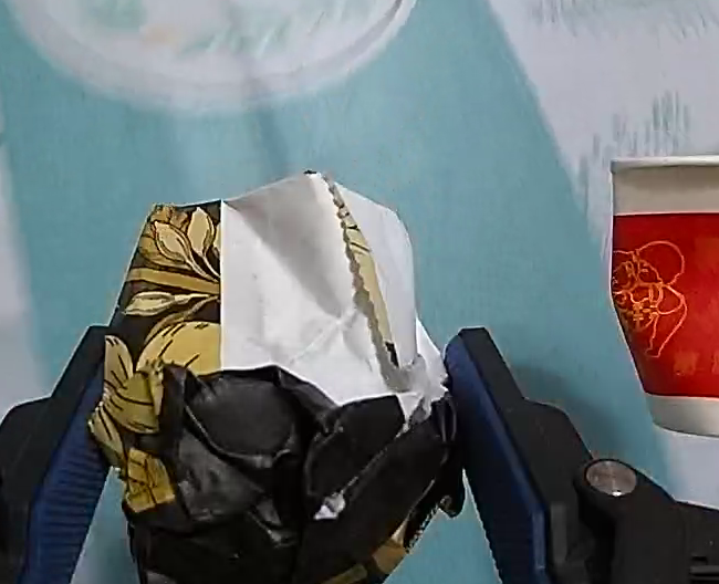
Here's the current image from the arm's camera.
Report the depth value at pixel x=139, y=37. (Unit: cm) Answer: 26.1
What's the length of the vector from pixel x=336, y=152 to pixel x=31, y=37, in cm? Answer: 14.1
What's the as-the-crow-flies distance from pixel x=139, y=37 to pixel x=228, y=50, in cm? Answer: 3.9
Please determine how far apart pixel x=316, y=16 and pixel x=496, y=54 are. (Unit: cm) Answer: 8.4
